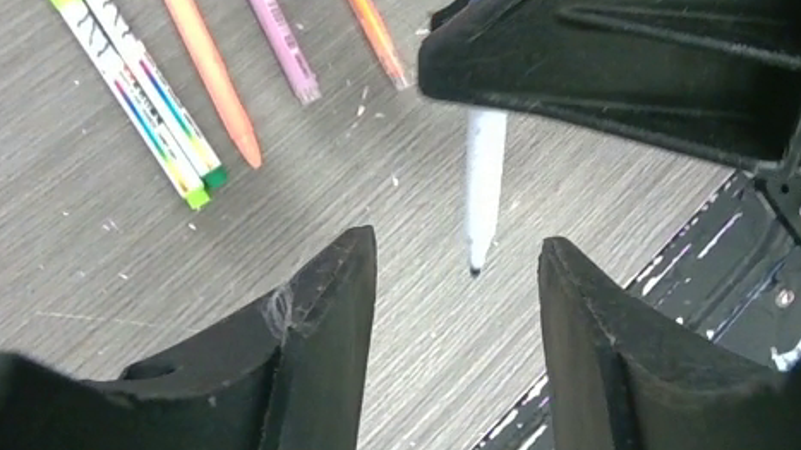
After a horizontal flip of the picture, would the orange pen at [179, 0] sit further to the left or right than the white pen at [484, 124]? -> Right.
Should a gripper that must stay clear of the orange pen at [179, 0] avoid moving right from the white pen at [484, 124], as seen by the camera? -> No.
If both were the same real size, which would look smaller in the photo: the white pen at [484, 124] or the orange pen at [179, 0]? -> The orange pen.
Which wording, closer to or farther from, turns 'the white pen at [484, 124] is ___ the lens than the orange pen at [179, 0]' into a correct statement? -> Closer to.
